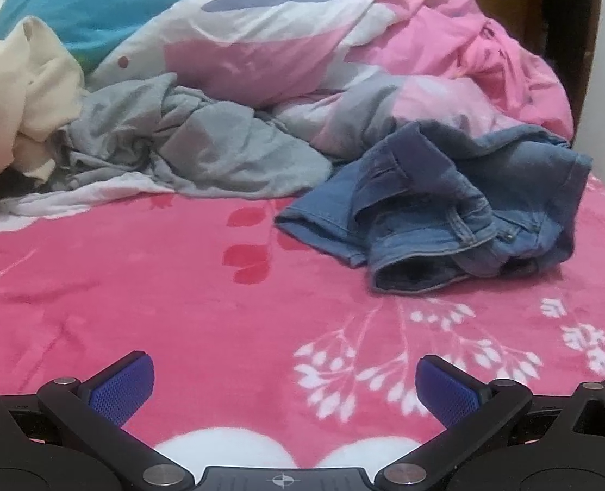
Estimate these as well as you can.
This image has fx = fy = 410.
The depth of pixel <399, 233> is 38.3 cm.
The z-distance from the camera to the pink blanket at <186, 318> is 32.7 cm.
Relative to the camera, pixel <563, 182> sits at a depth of 38.1 cm.
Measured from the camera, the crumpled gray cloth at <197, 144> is 52.7 cm away.
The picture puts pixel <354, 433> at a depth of 24.7 cm.
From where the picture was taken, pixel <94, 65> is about 56.6 cm away.
